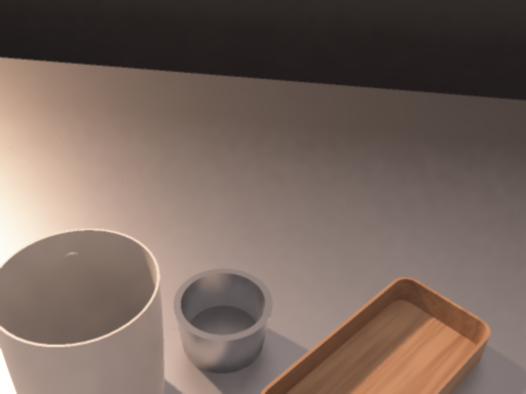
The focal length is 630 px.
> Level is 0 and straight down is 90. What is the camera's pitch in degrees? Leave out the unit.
36
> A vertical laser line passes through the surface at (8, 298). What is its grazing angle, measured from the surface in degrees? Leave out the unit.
0
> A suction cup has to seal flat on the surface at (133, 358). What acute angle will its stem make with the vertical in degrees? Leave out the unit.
90
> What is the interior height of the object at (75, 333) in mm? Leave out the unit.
86
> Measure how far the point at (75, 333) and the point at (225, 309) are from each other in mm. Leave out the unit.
92
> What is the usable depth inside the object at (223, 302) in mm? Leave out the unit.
25
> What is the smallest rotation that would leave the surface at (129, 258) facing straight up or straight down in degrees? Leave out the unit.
90
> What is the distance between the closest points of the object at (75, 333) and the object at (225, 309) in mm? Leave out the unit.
15
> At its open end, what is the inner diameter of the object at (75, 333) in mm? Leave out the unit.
75
